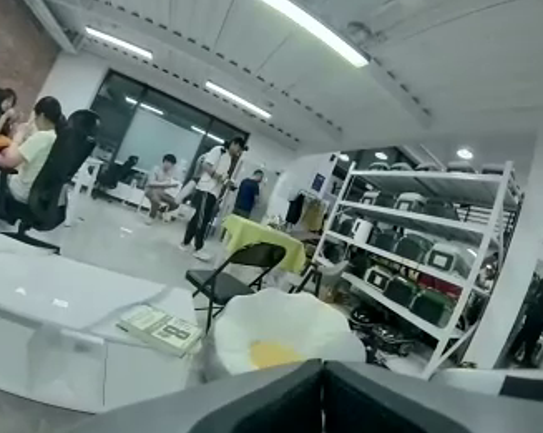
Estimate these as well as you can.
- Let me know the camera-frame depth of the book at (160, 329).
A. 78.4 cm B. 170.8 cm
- A. 78.4 cm
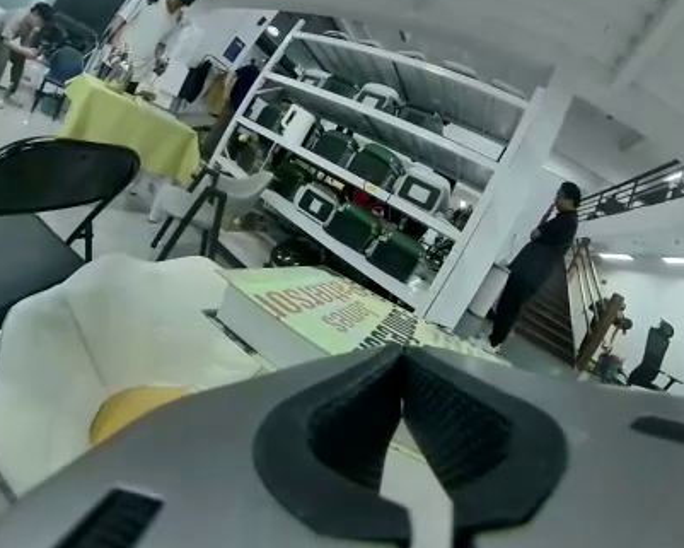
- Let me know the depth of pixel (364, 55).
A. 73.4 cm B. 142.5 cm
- B. 142.5 cm
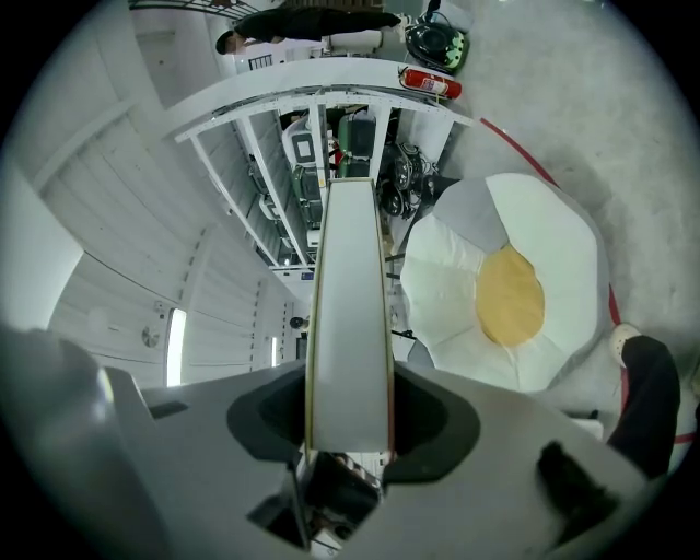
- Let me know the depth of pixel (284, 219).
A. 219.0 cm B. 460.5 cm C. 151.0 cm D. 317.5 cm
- C. 151.0 cm
